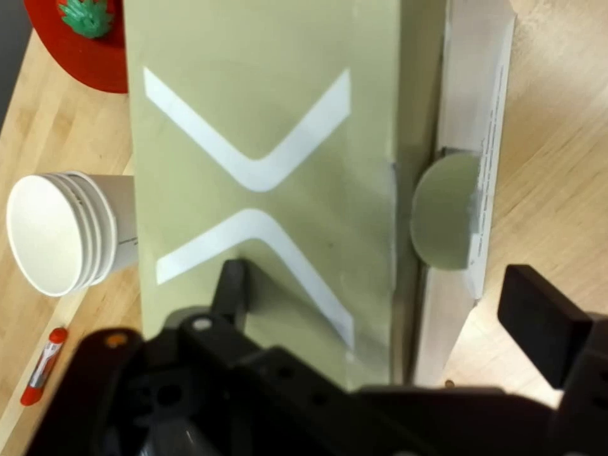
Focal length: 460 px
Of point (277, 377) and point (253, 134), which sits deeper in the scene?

point (253, 134)

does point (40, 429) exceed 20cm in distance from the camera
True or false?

False.

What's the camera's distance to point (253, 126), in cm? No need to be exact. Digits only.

14

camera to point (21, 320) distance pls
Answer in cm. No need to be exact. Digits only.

56

